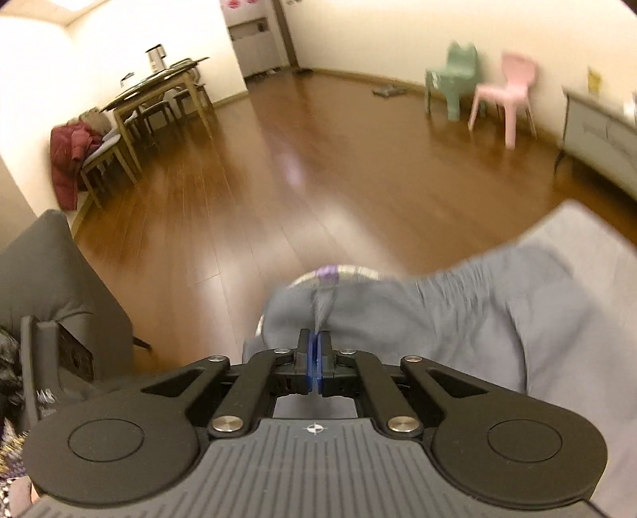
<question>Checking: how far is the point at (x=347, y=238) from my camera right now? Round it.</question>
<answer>46 inches.</answer>
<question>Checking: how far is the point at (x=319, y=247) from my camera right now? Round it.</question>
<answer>46 inches.</answer>
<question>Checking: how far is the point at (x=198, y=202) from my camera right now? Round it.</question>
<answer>66 inches.</answer>
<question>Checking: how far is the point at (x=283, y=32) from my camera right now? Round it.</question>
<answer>137 inches.</answer>
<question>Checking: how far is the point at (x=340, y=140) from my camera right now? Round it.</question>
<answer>70 inches.</answer>
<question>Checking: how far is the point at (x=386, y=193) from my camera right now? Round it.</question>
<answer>51 inches.</answer>
